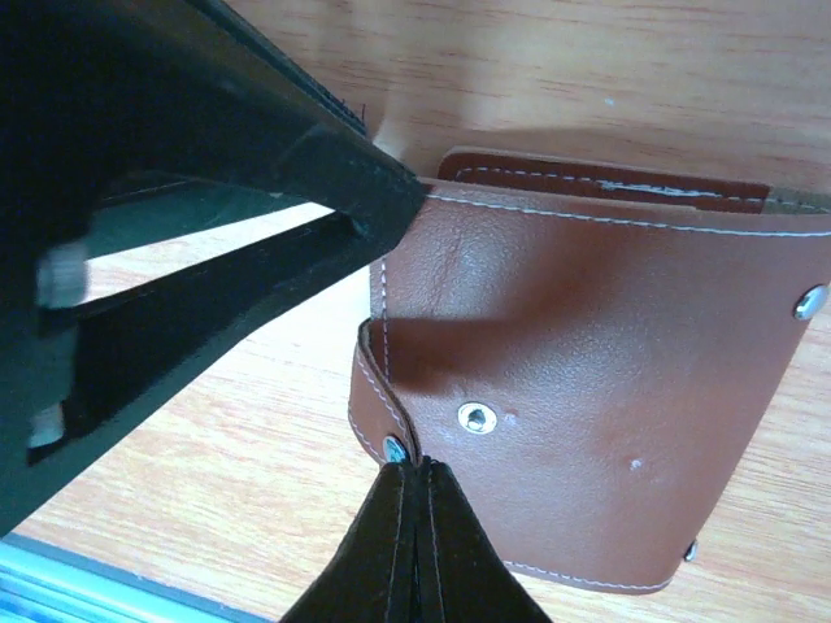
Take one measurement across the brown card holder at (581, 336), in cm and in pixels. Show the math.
True span ≈ 8.2 cm
Edge pixels: (362, 324), (766, 405)
Span in the image = √((766 - 362)² + (405 - 324)²) = 412 px
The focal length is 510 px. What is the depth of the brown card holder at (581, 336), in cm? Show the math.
Depth = focal length × true span / span in the image = 510 × 8.2 / 412 = 10.2 cm
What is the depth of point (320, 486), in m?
0.172
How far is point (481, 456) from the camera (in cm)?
11.8
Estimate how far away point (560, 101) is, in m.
0.089
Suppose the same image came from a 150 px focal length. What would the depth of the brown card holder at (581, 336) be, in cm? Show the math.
Depth = focal length × true span / span in the image = 150 × 8.2 / 412 = 3.0 cm
